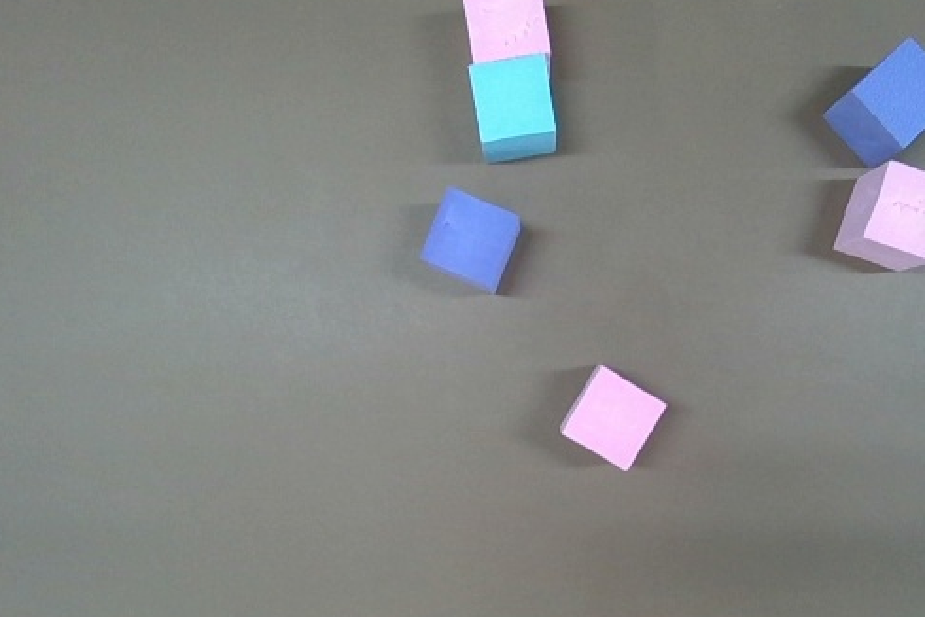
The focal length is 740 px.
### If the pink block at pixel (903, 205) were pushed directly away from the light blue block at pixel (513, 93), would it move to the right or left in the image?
right

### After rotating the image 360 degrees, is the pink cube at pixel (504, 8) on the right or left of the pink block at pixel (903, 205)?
left

